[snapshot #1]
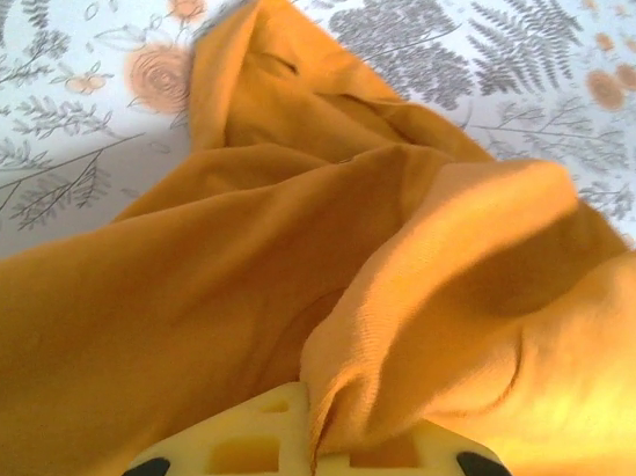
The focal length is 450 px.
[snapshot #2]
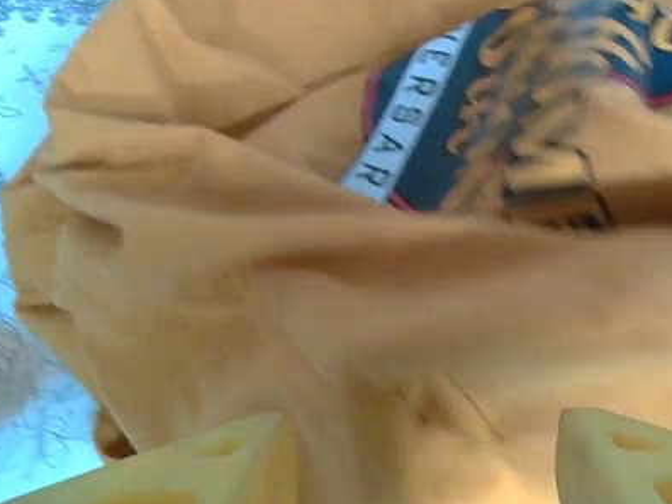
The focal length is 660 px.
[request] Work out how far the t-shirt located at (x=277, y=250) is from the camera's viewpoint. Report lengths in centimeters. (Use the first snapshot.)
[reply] It's 19.4 centimetres away.
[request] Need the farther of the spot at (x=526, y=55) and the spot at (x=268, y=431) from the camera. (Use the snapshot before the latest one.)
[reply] My answer is the spot at (x=526, y=55).
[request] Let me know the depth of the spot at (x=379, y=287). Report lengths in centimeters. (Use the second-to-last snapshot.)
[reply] The depth is 8.7 centimetres.
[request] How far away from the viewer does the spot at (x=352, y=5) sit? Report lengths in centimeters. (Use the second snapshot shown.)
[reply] 30.0 centimetres from the camera.
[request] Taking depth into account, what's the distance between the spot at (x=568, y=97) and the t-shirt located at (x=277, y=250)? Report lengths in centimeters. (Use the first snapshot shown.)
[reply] approx 31.2 centimetres
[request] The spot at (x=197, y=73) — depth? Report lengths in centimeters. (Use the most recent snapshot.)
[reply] That's 25.6 centimetres.
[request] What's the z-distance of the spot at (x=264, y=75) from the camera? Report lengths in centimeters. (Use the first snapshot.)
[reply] I'd say 25.5 centimetres.
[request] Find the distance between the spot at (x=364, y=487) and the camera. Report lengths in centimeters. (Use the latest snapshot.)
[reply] That's 14.0 centimetres.
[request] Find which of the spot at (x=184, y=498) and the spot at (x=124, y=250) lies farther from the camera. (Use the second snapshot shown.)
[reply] The spot at (x=124, y=250), I'd say.
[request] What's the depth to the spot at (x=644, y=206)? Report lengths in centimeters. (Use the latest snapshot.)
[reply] Close to 14.1 centimetres.
